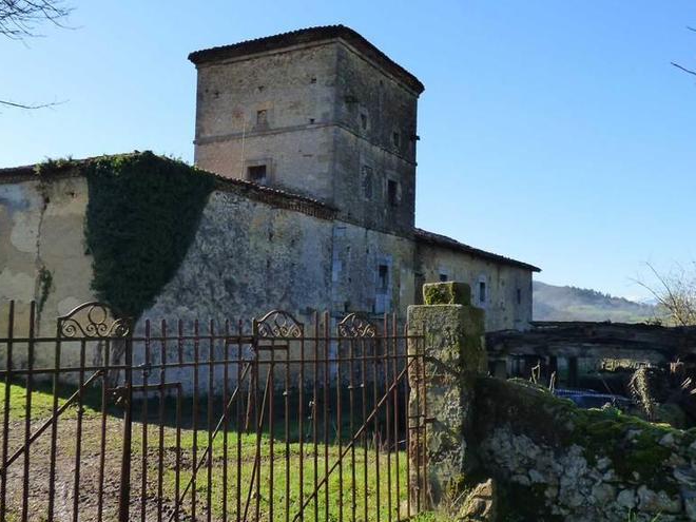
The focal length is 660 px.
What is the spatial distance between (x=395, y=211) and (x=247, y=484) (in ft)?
54.5

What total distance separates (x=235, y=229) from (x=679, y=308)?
21.4 m

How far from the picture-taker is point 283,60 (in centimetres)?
2096

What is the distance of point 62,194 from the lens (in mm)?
14882

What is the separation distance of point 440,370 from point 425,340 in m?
0.28

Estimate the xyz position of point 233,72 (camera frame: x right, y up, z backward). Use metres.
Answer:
(-3.70, 6.12, -21.70)

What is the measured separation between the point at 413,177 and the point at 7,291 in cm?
1401

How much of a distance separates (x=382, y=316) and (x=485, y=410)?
1626 cm

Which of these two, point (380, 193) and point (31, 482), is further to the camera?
point (380, 193)

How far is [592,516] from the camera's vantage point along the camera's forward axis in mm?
4836

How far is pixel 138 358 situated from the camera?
46.9ft

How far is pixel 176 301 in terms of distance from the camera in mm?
15031

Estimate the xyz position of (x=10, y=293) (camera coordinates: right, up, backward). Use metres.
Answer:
(-7.64, -0.74, -15.36)

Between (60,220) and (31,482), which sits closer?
(31,482)

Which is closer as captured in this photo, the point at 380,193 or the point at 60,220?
the point at 60,220

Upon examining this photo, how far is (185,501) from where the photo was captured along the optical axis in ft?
22.4

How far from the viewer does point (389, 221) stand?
22726 millimetres

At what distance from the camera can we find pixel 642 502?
4.66m

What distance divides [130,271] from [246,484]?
8.03 m

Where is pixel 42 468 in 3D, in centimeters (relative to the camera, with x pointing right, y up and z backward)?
(-382, -260, -849)

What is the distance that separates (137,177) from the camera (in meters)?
14.4

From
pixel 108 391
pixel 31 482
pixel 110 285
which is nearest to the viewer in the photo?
pixel 108 391

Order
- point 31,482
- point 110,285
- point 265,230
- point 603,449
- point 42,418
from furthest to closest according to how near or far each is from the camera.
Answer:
point 265,230 > point 110,285 > point 42,418 > point 31,482 > point 603,449
